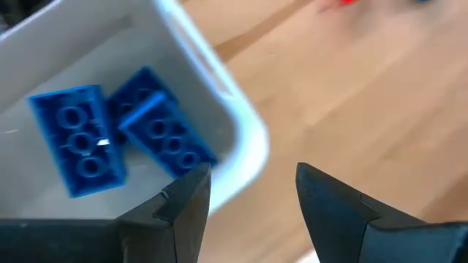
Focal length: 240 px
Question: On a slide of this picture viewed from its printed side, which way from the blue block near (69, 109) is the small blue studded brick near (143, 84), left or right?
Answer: right

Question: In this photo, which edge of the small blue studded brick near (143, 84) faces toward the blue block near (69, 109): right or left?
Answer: left

